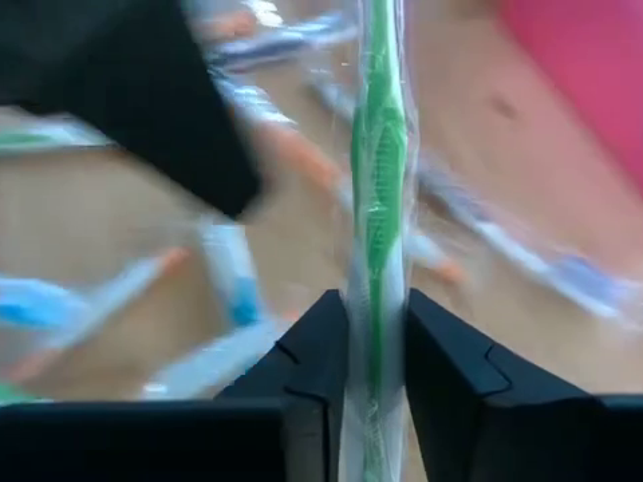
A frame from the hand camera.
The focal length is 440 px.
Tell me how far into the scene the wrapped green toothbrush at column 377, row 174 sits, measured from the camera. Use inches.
Estimated at 4.1 inches.
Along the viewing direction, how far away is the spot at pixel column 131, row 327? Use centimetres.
Depth: 18.1 centimetres.
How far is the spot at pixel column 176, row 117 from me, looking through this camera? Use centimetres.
7.2 centimetres or so.
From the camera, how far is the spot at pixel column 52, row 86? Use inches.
2.5 inches from the camera.
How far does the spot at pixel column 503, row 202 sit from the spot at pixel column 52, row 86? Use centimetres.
Just about 19.6 centimetres.
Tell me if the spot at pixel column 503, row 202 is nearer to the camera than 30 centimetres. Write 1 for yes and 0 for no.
1
